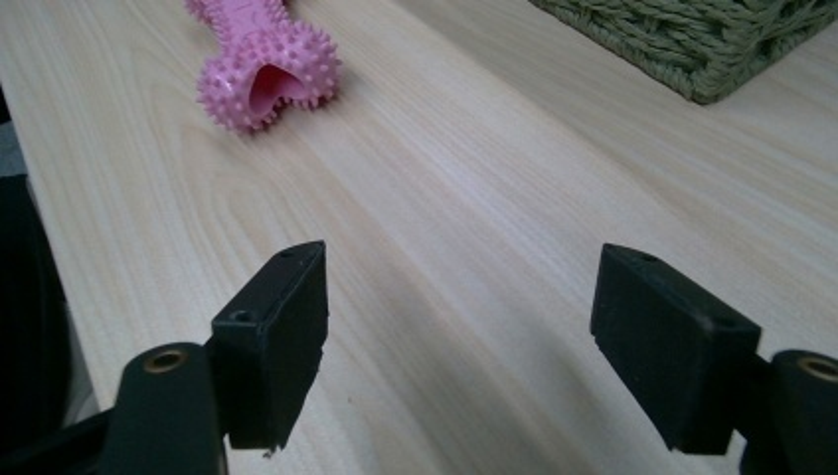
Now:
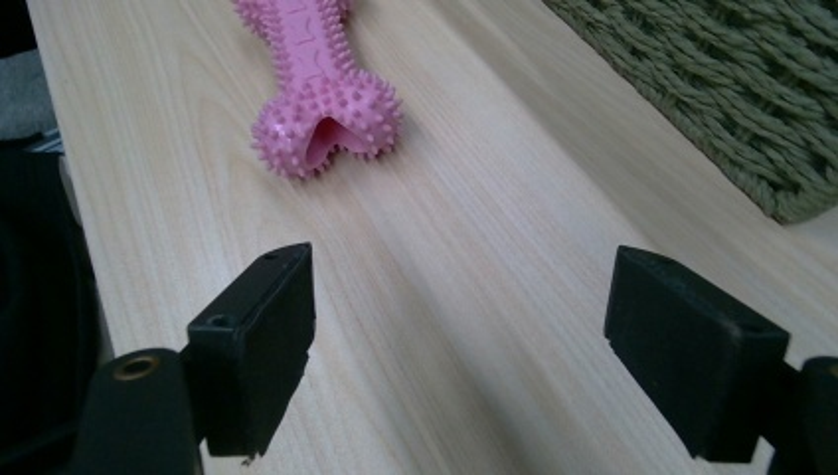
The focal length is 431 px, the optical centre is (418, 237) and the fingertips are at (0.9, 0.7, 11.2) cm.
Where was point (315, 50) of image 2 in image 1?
[252, 12]
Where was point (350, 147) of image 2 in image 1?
[294, 96]
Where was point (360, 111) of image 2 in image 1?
[296, 52]
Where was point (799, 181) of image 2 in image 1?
[704, 52]
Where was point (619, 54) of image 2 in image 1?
out of view
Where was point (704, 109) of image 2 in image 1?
[614, 13]
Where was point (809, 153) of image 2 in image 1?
[706, 23]
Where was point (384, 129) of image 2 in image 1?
[322, 69]
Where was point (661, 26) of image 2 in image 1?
out of view
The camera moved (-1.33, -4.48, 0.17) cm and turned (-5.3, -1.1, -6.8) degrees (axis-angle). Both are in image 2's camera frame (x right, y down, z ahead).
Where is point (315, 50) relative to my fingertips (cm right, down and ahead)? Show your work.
Same point in image 1: (252, 12)
Lens distortion: small
Corrected for the turn = (252, 12) rotated by (5.3, 1.1, 6.8) degrees = (284, -59)
Shift in y = -59 − 50 = -109 px
Pixels from centre = -59 − 237 = -296 px
Depth = (focal length × move down − pixels from centre × move ahead) ÷ shift = (431 × (-4.48) − (-296) × 0.17) ÷ (-109) = (-1930.88 − (-50.32)) ÷ (-109) = -1880.56 ÷ (-109) = 17.3 cm
Right of the camera = (x − centre x) × depth ÷ focal length = (315 − 418) × 17.3 ÷ 431 = -4.1 cm
Down from the camera = (y − centre y) × depth ÷ focal length = (50 − 237) × 17.3 ÷ 431 = -7.5 cm
From the fingertips = (right, down, depth) − fingertips = (-4.1, -7.5, 17.3) − (0.9, 0.7, 11.2) = (-5.0, -8.2, 6.1) cm
Is that point where the fingertips would close? no
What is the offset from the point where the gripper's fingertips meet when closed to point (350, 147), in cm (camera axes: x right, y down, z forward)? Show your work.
Same point in image 1: (294, 96)
Lens distortion: small
Corrected for the turn = (294, 96) rotated by (5.3, 1.1, 6.8) degrees = (319, 37)
Shift in y = 37 − 147 = -110 px
Pixels from centre = 37 − 237 = -200 px
Depth = (focal length × move down − pixels from centre × move ahead) ÷ shift = (431 × (-4.48) − (-200) × 0.17) ÷ (-110) = (-1930.88 − (-34)) ÷ (-110) = -1896.88 ÷ (-110) = 17.2 cm
Right of the camera = (x − centre x) × depth ÷ focal length = (350 − 418) × 17.2 ÷ 431 = -2.7 cm
Down from the camera = (y − centre y) × depth ÷ focal length = (147 − 237) × 17.2 ÷ 431 = -3.6 cm
From the fingertips = (right, down, depth) − fingertips = (-2.7, -3.6, 17.2) − (0.9, 0.7, 11.2) = (-3.6, -4.3, 6.0) cm
Is that point where the fingertips would close? no
